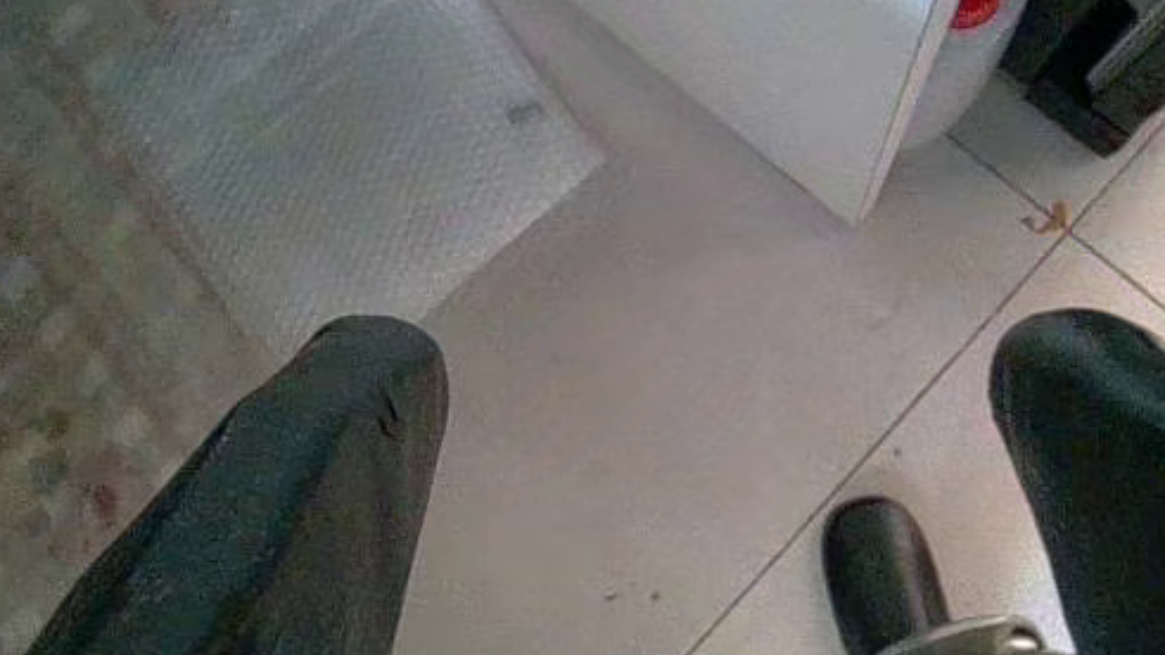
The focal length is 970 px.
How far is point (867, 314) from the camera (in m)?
0.646
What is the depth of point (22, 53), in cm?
76.3
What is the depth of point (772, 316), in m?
0.655
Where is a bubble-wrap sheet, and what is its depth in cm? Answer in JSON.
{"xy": [340, 122], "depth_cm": 71.1}
